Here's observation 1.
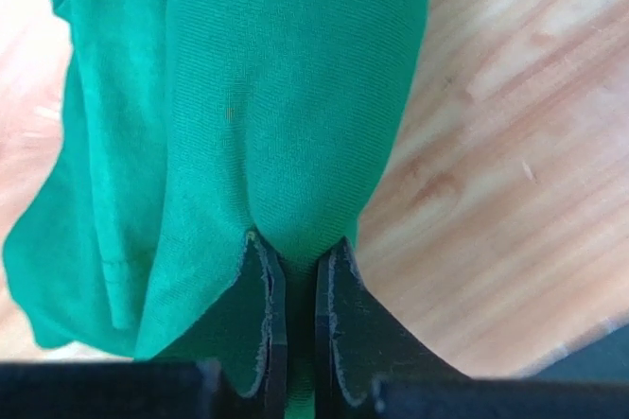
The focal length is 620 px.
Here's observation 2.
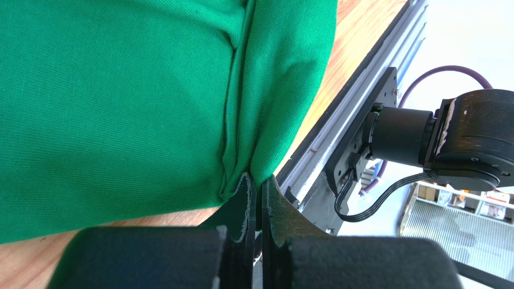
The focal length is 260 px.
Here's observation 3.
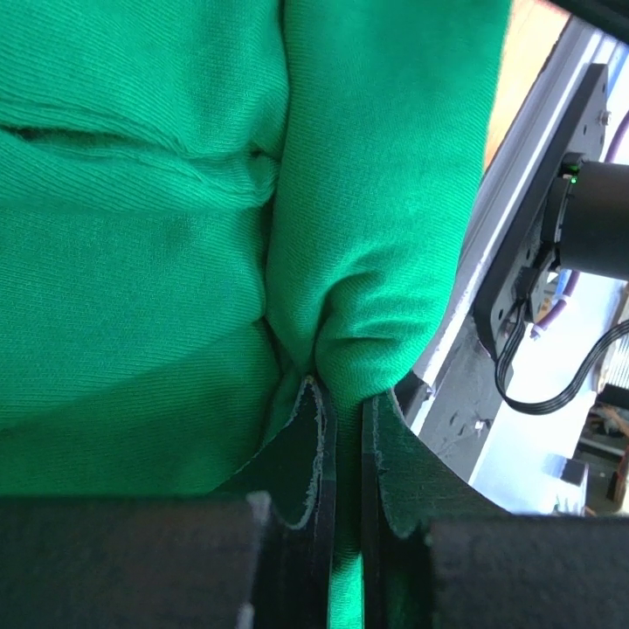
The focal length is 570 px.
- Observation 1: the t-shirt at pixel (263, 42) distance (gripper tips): 5.2 centimeters
